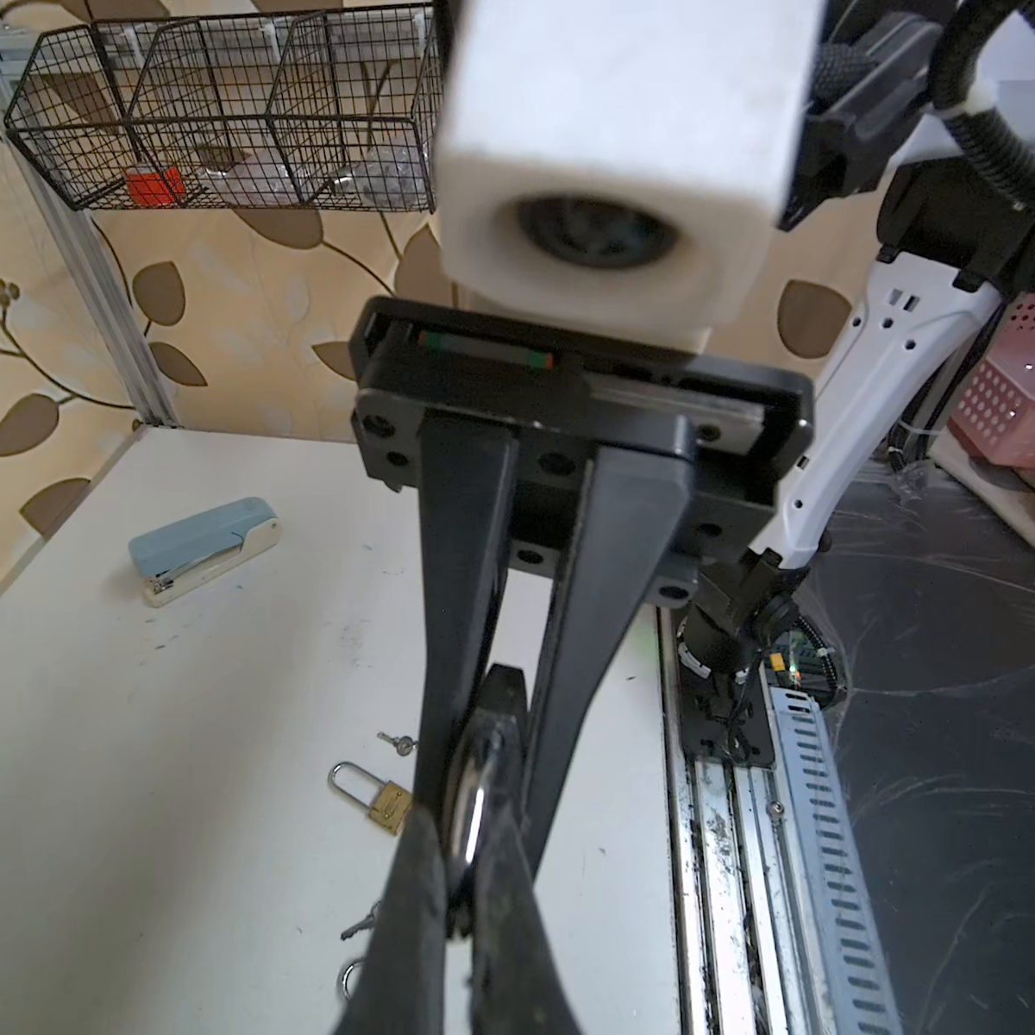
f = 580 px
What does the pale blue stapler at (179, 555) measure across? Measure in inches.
2.6 inches.
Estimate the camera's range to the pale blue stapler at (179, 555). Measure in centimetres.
59.5 centimetres.
